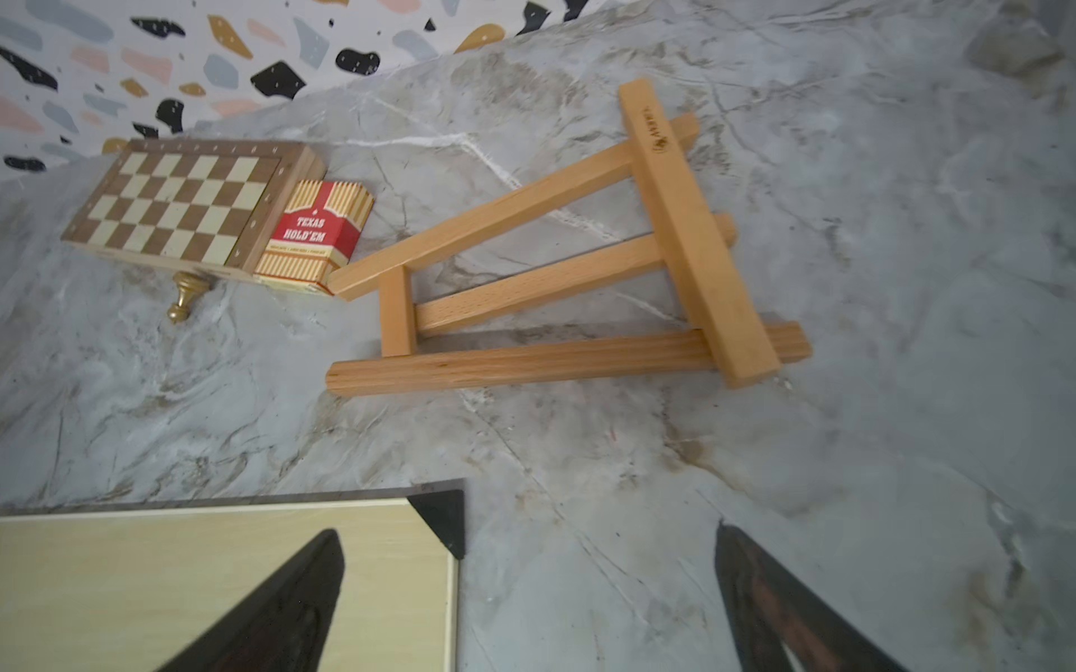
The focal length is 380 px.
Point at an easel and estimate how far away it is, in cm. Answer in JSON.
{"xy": [692, 236], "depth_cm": 20.0}
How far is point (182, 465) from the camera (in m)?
0.276
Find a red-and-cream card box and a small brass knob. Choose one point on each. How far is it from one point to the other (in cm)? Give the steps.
Red-and-cream card box: at (327, 211), depth ≈ 30.9 cm
Small brass knob: at (192, 285), depth ≈ 31.9 cm
Gap in the image plane ≈ 13.2 cm
Depth gap = 31.9 − 30.9 = 1.0 cm
Straight-line distance = √(gap in the image plane² + depth gap²) = √(13.2² + 1.0²) = 13.2 cm
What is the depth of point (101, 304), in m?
0.358
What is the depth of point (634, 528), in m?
0.201
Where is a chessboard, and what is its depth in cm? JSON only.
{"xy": [185, 206], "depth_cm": 33.5}
